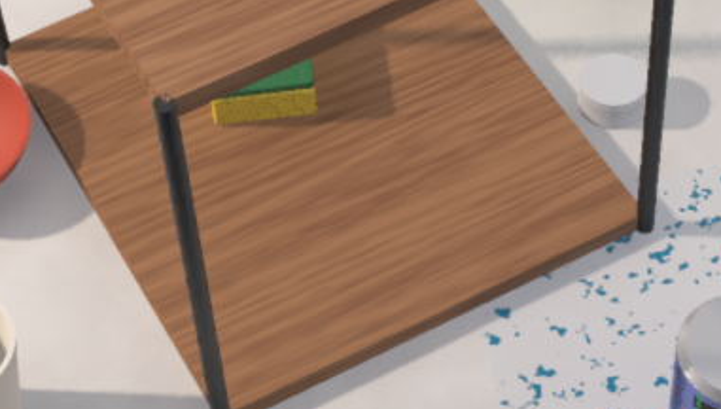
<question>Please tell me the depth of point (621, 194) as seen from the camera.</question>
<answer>Point (621, 194) sits 130 centimeters from the camera.</answer>
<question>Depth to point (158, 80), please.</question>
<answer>Point (158, 80) has a depth from the camera of 101 centimeters.</answer>
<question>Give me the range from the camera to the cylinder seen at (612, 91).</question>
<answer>Measured from the camera, the cylinder seen at (612, 91) is 133 centimeters away.</answer>
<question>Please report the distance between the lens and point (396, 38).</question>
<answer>The distance from the camera to point (396, 38) is 138 centimeters.</answer>
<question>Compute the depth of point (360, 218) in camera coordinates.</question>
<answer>Looking through the camera, point (360, 218) is about 130 centimeters away.</answer>
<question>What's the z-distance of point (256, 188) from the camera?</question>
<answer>By my estimate, point (256, 188) is 131 centimeters from the camera.</answer>
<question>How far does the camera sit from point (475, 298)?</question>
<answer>The depth of point (475, 298) is 126 centimeters.</answer>
